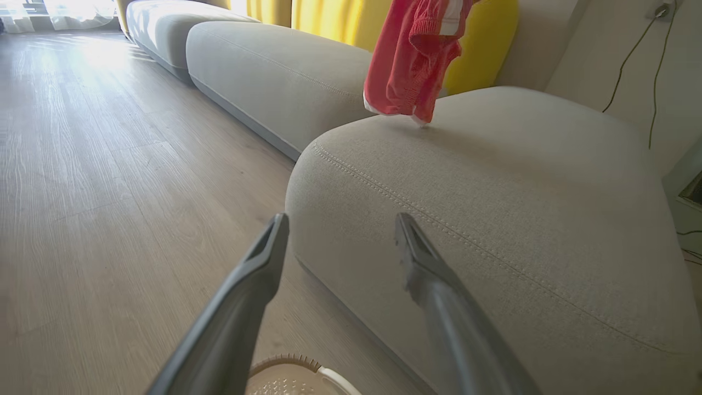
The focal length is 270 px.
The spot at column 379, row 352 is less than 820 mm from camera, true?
yep
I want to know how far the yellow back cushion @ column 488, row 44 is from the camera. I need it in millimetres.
1006 mm
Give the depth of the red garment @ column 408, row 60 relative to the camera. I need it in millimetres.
375 mm
